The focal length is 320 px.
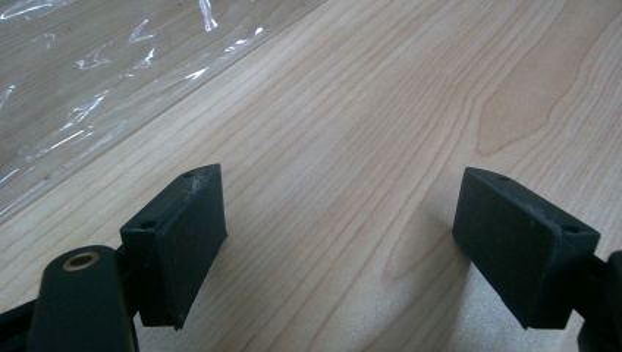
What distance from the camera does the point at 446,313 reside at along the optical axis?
9.4 centimetres

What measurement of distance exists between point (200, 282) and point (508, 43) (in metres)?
0.16

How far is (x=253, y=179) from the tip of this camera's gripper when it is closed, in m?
0.03

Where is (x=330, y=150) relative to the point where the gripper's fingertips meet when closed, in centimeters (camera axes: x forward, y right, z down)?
(0.6, -0.2, -1.7)

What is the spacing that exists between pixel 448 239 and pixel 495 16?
4.67 inches

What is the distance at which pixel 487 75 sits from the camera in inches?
5.36

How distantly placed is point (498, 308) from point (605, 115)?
95 millimetres

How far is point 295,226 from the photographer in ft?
0.35

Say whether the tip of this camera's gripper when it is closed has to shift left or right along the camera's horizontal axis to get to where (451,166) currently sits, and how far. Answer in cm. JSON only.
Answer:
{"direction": "right", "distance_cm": 4.2}

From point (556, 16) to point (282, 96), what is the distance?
0.14m

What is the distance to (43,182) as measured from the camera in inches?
4.45

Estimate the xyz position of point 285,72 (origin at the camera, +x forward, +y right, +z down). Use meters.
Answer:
(0.137, -0.011, -0.045)

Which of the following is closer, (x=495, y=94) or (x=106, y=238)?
(x=106, y=238)

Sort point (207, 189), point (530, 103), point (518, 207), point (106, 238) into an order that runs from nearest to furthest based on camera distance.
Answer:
point (518, 207)
point (207, 189)
point (106, 238)
point (530, 103)

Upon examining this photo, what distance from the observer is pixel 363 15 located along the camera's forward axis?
0.15 metres

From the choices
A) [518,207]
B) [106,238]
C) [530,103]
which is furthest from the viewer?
[530,103]

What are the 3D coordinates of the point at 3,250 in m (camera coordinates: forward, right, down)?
(0.102, -0.099, 0.024)

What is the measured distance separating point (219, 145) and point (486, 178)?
0.293ft

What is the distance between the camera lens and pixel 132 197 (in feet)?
0.36

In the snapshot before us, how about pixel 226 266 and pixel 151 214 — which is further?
pixel 226 266

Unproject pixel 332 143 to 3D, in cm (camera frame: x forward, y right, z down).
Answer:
(12.1, 0.8, -1.3)

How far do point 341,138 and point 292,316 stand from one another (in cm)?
6.5

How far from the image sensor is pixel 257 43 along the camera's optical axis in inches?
5.69

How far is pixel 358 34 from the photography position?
0.15 metres

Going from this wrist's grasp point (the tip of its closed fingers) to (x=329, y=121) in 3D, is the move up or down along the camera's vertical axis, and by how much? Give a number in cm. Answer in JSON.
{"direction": "up", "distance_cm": 2.9}

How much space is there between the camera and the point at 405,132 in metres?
0.12
